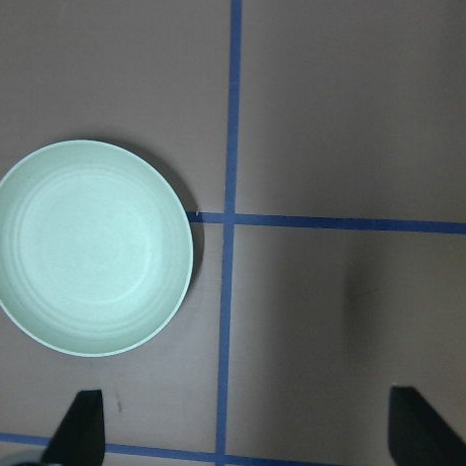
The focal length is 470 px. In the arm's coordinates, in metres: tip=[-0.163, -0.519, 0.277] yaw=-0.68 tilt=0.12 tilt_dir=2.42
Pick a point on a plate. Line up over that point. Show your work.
Plate: pixel (88, 241)
Where the gripper would land: (255, 262)
Offset right in the picture ≈ -0.160 m
Offset up in the picture ≈ 0.021 m
Picture right, in the arm's axes = (cos(yaw), sin(yaw)) = (cos(-0.68), sin(-0.68)) = (0.778, -0.629)
Picture up, in the arm's axes = (-sin(yaw), cos(yaw)) = (0.629, 0.778)
Move = offset right × picture right + offset up × picture up = -0.160 × (0.778, -0.629) + 0.021 × (0.629, 0.778) = (-0.111, 0.117) m
Target = tip + move = (-0.163, -0.519) + (-0.111, 0.117) = (-0.274, -0.402) m
Length of the move = √((-0.111)² + 0.117²) = 0.161 m
Already lined up (within 0.02 m)? 0.161 ≥ 0.02, so no
